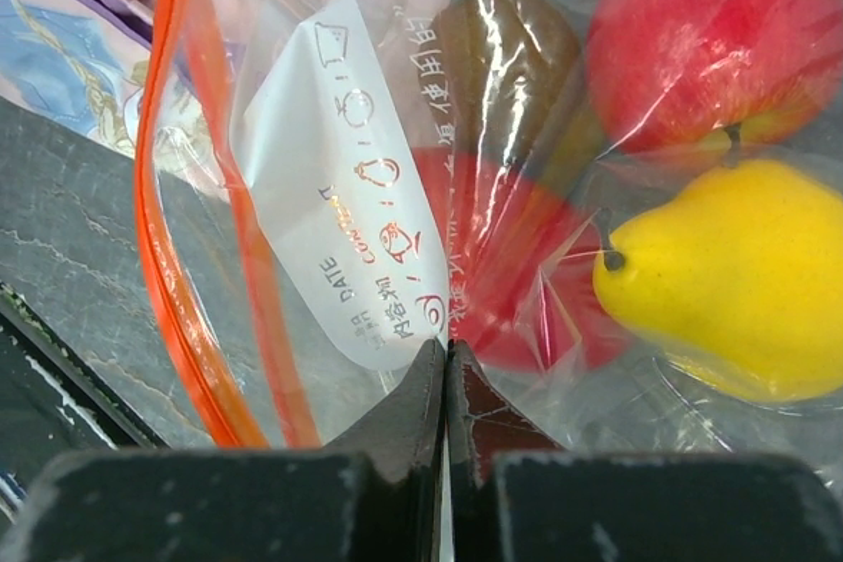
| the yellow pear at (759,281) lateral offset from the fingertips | Right 0.083 m |
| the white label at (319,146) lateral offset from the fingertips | Left 0.032 m |
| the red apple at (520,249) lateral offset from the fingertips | Right 0.028 m |
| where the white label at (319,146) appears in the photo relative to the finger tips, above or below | Above |
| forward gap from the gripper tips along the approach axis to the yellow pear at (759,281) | 0.012 m |
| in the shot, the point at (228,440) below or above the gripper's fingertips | Below |
